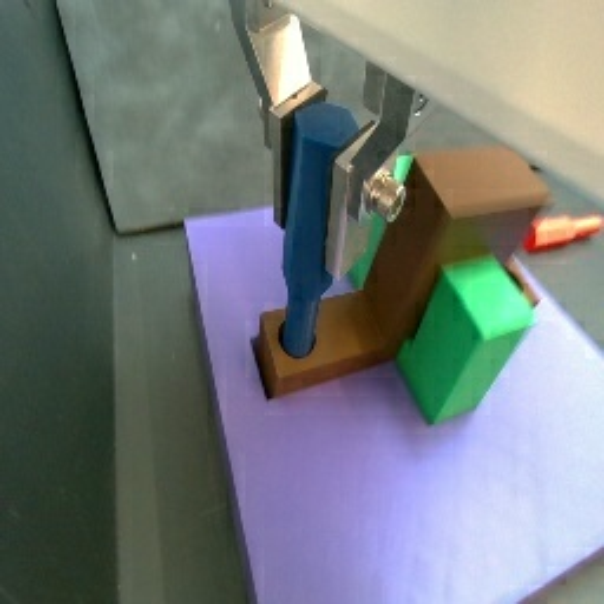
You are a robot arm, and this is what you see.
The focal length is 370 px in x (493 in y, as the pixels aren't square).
Of the surface at (24, 222) and the surface at (206, 416), which sits deeper in the scene? Answer: The surface at (206, 416) is farther.
Estimate the camera's range to the surface at (286, 140). Answer: About 5.0 in from the camera.
farther from camera: the surface at (67, 270) or the surface at (373, 560)? Answer: The surface at (67, 270) is the farther one.
Of the surface at (163, 437) and the surface at (112, 81), which lies nearer to the camera? Answer: The closer one is the surface at (163, 437).
I need the actual distance from the surface at (67, 270) to the surface at (286, 140), not the on-screen one. Answer: Somewhere around 7.1 in.
how far is it the surface at (24, 222) to the surface at (206, 416) Answer: That's roughly 5.2 in.
